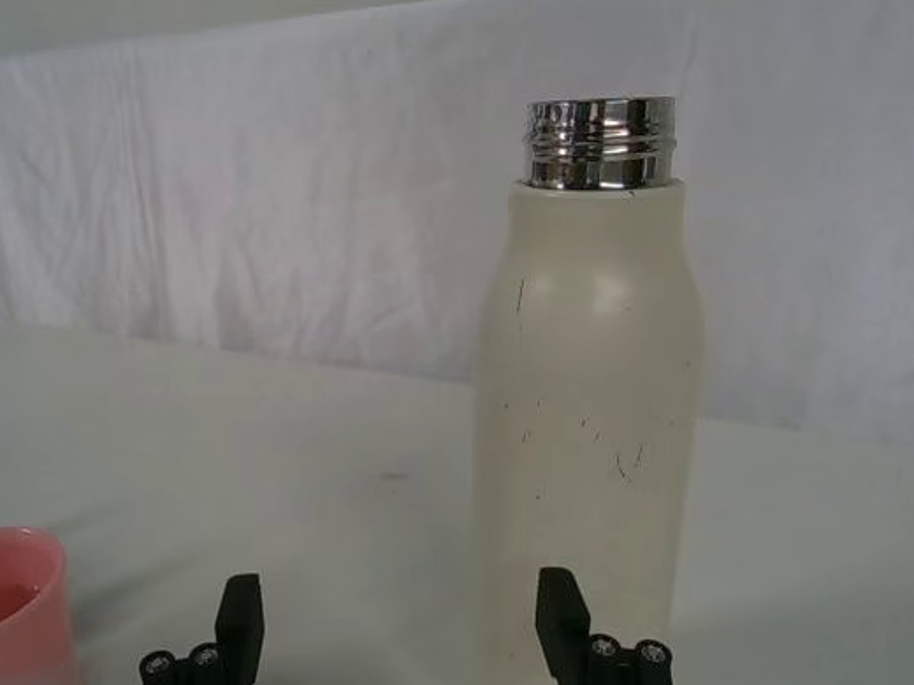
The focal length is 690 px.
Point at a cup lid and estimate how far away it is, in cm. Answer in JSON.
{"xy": [602, 144], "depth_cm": 15.8}
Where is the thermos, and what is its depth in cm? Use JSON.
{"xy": [589, 447], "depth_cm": 17.1}
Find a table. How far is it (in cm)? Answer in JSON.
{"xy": [246, 447], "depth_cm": 51.9}
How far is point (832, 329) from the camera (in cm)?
50.4
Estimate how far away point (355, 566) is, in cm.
37.0
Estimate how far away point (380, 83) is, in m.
0.60
